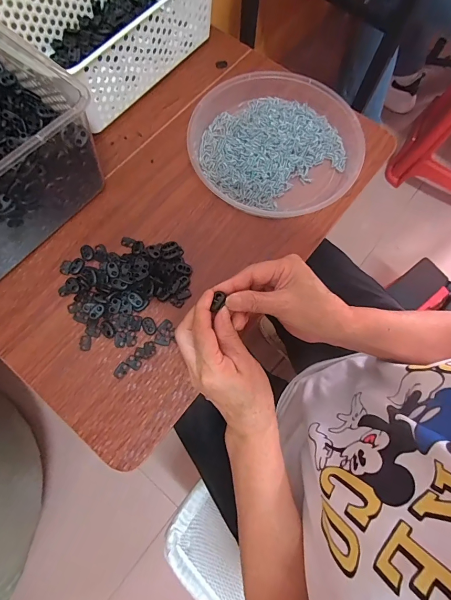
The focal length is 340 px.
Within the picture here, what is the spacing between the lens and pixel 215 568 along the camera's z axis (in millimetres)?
505

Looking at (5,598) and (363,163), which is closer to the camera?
(363,163)

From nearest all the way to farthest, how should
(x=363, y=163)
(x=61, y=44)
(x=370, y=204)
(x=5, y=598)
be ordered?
(x=363, y=163) → (x=61, y=44) → (x=5, y=598) → (x=370, y=204)

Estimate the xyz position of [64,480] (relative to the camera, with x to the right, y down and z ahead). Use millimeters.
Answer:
(-390, 435, 842)

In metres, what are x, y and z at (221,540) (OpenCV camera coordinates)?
(-0.006, 0.357, 0.523)

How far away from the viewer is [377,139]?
0.48 metres

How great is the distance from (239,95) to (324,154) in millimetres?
161

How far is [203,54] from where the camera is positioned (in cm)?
52.2

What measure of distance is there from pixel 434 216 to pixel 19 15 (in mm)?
1175

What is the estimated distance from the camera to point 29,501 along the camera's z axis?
76.0 cm

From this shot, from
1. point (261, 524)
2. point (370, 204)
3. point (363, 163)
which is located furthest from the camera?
point (370, 204)

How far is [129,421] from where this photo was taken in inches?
15.06

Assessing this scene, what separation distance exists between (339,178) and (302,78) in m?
0.16

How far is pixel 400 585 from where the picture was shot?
186mm

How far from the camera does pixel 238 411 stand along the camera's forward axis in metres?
0.31

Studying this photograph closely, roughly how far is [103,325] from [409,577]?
1.112 ft

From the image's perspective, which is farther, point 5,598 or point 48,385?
point 5,598

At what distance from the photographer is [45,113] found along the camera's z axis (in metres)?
0.38

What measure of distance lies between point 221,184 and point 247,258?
0.11 meters

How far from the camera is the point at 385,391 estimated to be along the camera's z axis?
0.32 m

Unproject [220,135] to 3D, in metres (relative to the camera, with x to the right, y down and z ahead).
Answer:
(-0.008, -0.242, 0.479)

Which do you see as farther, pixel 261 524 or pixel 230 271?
pixel 230 271

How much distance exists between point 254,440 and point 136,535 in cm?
73.7
